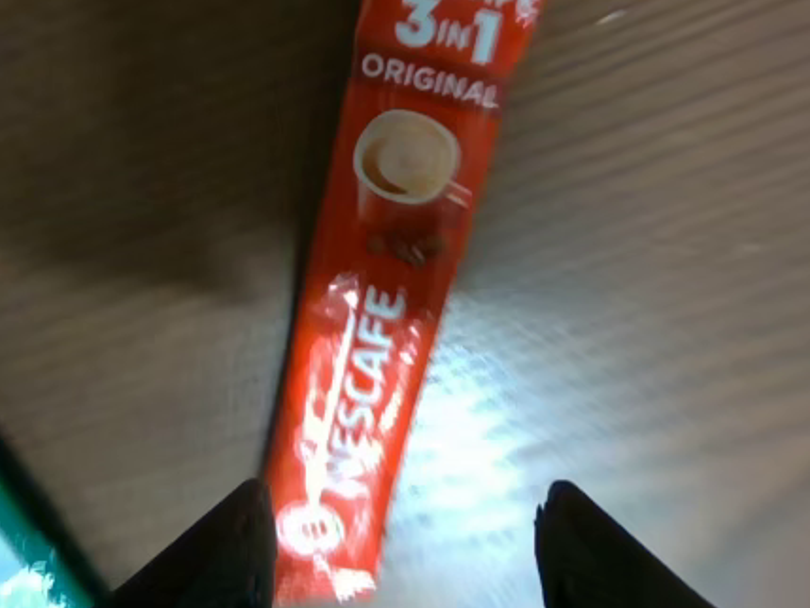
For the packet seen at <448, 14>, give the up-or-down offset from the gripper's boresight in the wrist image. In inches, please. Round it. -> 3 inches up
